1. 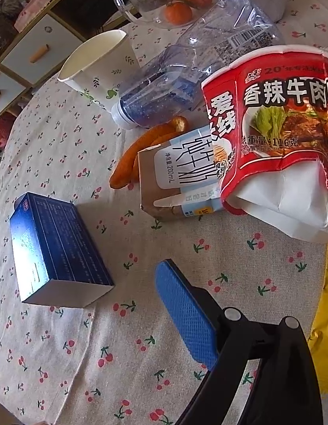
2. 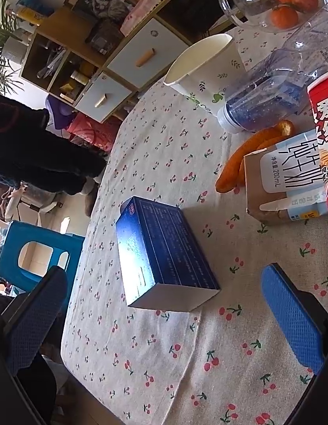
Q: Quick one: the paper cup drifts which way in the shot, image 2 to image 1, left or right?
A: left
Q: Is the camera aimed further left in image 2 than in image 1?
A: yes
